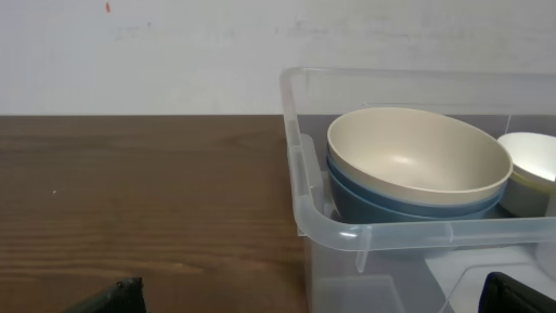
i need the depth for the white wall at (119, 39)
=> 0.551 m
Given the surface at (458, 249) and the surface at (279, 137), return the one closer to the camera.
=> the surface at (458, 249)
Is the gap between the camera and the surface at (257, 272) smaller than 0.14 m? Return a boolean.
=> false
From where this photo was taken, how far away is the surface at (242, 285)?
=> 0.302 m
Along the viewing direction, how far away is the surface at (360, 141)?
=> 0.373 m
